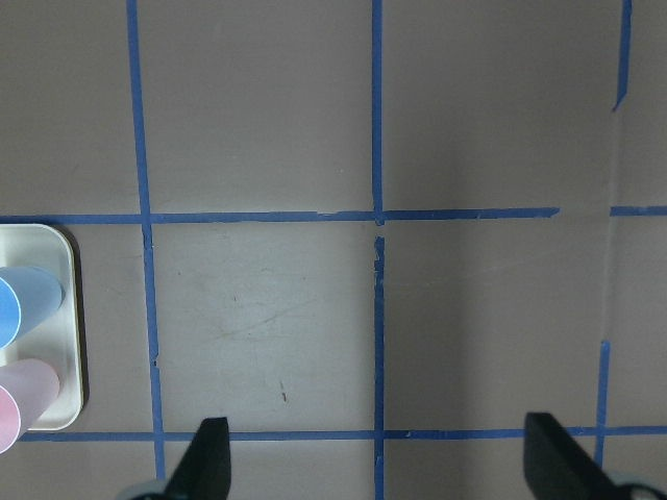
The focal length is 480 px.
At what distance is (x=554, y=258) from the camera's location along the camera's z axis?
0.504 m

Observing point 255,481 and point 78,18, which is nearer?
point 78,18

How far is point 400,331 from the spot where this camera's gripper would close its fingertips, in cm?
36.1

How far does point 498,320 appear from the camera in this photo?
0.513 meters

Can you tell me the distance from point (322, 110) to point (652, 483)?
54.5 cm

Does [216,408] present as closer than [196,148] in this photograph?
No

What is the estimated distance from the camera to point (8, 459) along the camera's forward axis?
0.538m

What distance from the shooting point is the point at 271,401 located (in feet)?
1.727

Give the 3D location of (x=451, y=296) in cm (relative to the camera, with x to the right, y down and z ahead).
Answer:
(12.2, 4.7, 51.0)

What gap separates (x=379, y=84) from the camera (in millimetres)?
483

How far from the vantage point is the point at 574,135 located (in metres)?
0.488

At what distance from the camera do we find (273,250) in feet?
1.657

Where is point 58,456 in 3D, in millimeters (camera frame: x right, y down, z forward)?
(-310, 229, 537)

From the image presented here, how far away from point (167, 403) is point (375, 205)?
31.2cm

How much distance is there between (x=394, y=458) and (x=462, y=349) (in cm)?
14.4

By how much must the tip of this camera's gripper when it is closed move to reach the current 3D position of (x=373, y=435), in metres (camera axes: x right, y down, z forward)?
(0.028, 0.144, 0.370)

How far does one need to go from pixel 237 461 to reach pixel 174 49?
441 mm

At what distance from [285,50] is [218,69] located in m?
0.069

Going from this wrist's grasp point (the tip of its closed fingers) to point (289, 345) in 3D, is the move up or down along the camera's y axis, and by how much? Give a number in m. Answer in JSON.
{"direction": "down", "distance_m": 0.043}

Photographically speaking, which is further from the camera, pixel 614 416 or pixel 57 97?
pixel 614 416

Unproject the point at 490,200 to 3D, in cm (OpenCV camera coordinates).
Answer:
(15.8, -5.3, 49.7)

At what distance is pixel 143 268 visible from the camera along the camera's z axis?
20.03 inches

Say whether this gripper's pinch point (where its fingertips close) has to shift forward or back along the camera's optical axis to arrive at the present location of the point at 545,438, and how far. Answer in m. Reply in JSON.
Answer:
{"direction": "back", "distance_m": 0.031}

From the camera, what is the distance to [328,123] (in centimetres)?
48.8

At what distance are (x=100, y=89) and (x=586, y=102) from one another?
48.8cm
